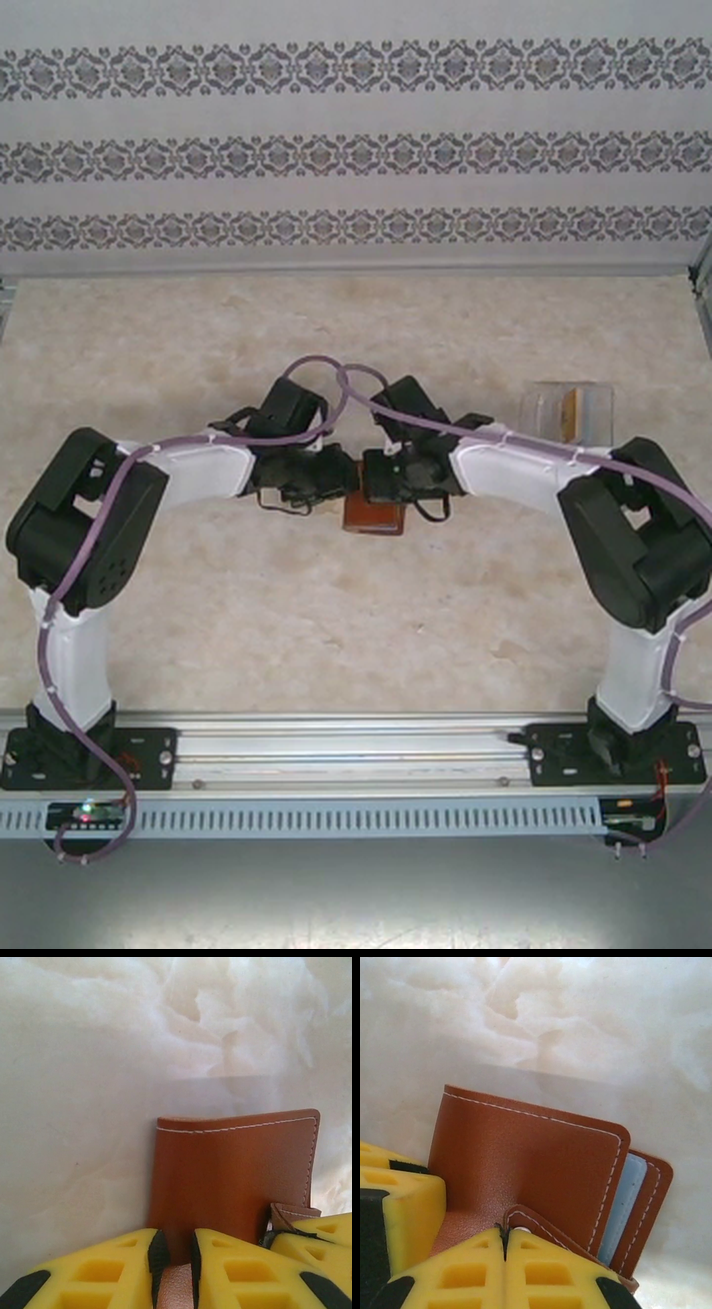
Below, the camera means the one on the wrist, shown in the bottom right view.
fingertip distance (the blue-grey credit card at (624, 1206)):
0.04 metres
